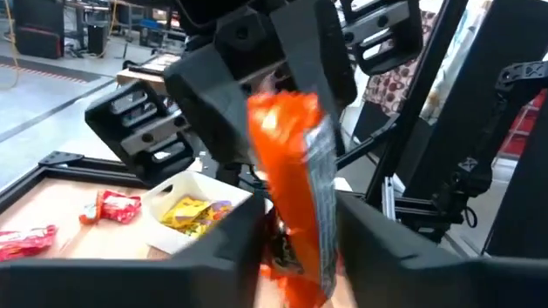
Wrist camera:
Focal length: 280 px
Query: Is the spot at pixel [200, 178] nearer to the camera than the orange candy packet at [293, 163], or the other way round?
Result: The orange candy packet at [293, 163]
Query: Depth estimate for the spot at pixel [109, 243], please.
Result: Approximately 46 centimeters
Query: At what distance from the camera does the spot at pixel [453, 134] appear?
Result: Approximately 204 centimeters
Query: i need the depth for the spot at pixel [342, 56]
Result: Approximately 14 centimeters
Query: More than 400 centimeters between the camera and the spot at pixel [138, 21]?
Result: Yes
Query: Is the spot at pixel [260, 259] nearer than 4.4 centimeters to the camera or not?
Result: No
